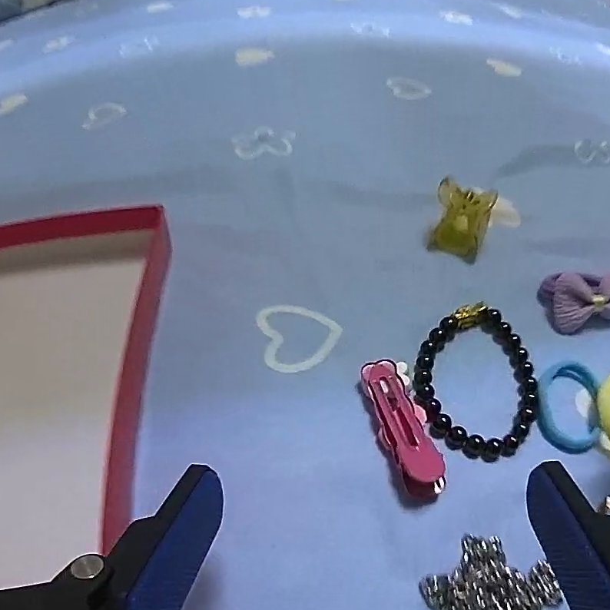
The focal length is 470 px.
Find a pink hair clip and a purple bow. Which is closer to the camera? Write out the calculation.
Pink hair clip: pixel (404, 433), depth ≈ 17.4 cm
Purple bow: pixel (588, 299), depth ≈ 21.8 cm
Depths: 17.4 < 21.8
Answer: pink hair clip
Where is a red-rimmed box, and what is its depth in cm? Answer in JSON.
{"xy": [139, 310], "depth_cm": 17.5}
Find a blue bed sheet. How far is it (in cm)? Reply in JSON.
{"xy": [293, 126], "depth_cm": 29.7}
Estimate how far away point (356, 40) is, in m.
0.404
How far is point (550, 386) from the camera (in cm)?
20.0
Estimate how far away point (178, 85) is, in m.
0.324
